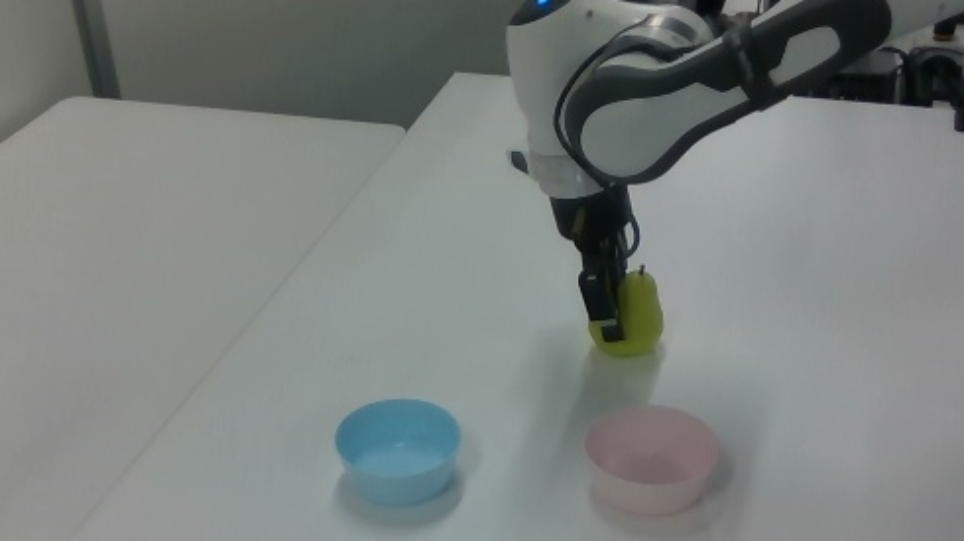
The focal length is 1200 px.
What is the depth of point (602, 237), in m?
1.148
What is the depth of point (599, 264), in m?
1.160
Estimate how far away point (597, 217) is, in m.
1.135
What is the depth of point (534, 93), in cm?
106.2
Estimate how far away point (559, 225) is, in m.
1.166
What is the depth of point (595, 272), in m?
1.153
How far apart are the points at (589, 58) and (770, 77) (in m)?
0.187
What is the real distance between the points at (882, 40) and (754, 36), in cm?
9.0
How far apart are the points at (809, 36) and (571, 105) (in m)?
0.191
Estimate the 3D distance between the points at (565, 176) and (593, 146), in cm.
13.3
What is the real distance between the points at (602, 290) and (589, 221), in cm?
6.7
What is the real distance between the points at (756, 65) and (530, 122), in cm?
24.7
